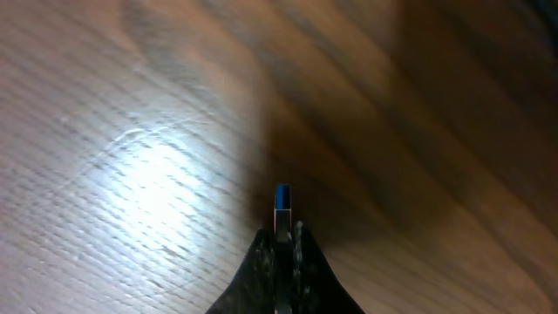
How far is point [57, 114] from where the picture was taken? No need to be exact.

9 cm

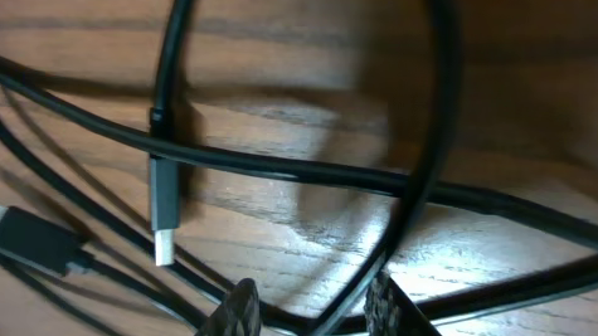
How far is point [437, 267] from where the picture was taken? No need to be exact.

10 cm

